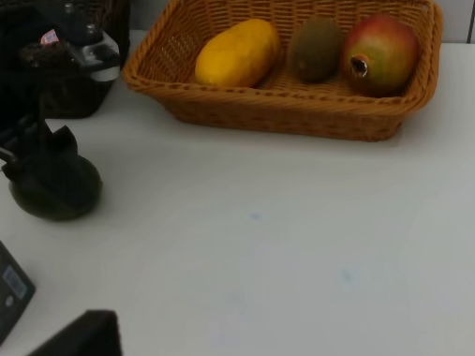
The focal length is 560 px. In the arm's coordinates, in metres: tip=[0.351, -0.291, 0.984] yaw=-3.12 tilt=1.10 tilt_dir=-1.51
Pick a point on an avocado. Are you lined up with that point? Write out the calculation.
Avocado: at (54, 188)
Going straight down, the gripper lands: below the picture
Offset right in the picture ≈ -0.225 m
Offset up in the picture ≈ 0.255 m
Picture right, in the arm's axes = (cos(yaw), sin(yaw)) = (cos(-3.12), sin(-3.12)) = (-1.000, -0.022)
Picture up, in the arm's axes = (-sin(yaw), cos(yaw)) = (0.022, -1.000)
Move = offset right · picture right + offset up · picture up = -0.225 · (-1.000, -0.022) + 0.255 · (0.022, -1.000) = (0.231, -0.250) m
Target = tip + move = (0.351, -0.291) + (0.231, -0.250) = (0.582, -0.541) m
Distance to move = √(0.231² + (-0.250)²) = 0.340 m
Lined up (within 0.02 m)? 0.340 ≥ 0.02, so no
